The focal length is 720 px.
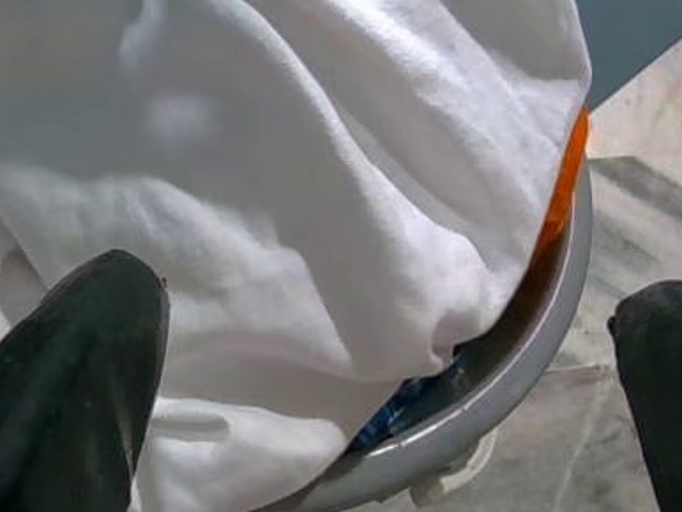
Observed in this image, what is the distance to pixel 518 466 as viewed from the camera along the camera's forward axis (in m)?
0.91

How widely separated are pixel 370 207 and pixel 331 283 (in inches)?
0.97

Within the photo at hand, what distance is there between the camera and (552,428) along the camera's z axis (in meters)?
0.96

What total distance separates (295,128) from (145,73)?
3.9 centimetres

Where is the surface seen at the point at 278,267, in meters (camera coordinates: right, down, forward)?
(-0.017, 0.003, 0.195)

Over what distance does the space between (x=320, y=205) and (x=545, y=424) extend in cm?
85.4

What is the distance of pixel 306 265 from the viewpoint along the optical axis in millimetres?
197

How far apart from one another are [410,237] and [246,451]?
74 mm

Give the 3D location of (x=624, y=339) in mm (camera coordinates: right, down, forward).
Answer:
(40, 12, 103)

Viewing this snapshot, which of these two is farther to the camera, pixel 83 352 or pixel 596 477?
pixel 596 477

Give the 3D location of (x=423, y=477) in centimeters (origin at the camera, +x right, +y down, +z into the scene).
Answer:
(2.9, 7.8, 25.0)

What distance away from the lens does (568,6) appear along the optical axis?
0.666 ft

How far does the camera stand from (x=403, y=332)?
193 mm

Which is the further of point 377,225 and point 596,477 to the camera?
point 596,477

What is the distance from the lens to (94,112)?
0.19 metres

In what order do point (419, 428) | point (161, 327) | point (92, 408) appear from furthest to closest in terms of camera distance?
point (419, 428), point (161, 327), point (92, 408)

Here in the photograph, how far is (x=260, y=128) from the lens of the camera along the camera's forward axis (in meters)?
0.18

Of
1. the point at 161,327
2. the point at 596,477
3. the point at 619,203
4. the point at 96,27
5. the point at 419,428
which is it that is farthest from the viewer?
the point at 619,203

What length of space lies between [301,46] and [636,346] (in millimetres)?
116

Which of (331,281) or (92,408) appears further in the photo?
(331,281)

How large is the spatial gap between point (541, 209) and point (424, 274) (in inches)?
1.88

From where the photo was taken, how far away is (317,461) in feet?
0.68

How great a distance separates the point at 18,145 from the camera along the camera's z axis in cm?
19.0
